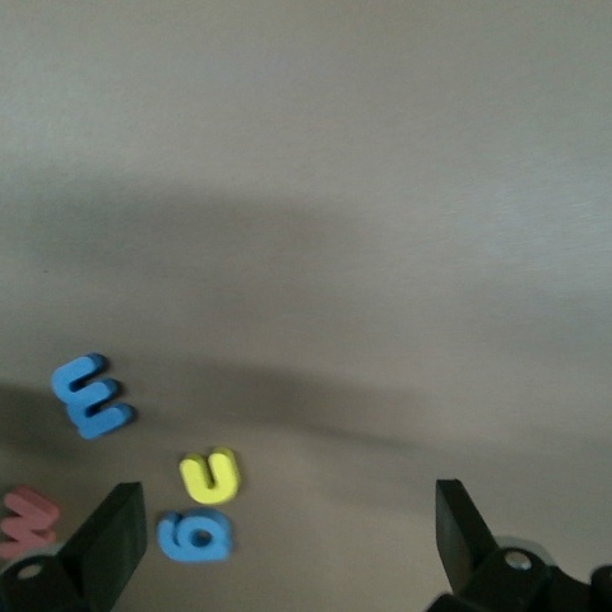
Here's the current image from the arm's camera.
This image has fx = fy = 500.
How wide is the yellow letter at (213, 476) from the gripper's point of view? 2.7 centimetres.
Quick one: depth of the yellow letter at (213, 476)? 24.0 centimetres.
